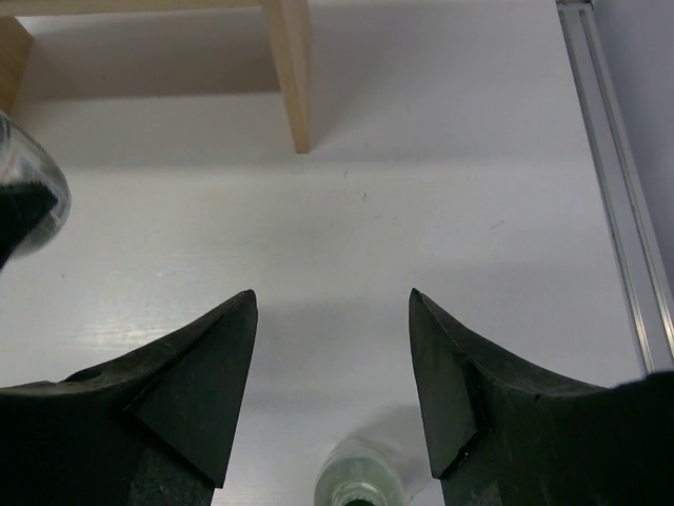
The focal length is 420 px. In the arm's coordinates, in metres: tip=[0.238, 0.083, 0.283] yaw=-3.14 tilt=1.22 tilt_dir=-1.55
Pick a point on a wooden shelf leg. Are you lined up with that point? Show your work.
Wooden shelf leg: pixel (289, 25)
Going straight down, the gripper lands at: (356, 363)
Gap right in the image ~ -0.050 m
Gap up in the image ~ 0.256 m
Image right, in the arm's axes = (cos(yaw), sin(yaw)) = (cos(-3.14), sin(-3.14)) = (-1.000, -0.002)
Image up, in the arm's axes = (-sin(yaw), cos(yaw)) = (0.002, -1.000)
Move = gap right * image right + gap up * image up = -0.050 * (-1.000, -0.002) + 0.256 * (0.002, -1.000) = (0.051, -0.256) m
New position = tip + move = (0.238, 0.083) + (0.051, -0.256) = (0.289, -0.173) m
Length of the move = sqrt(0.051**2 + (-0.256)**2) = 0.261 m
Lined up (within 0.02 m)? 0.261 >= 0.02, so no
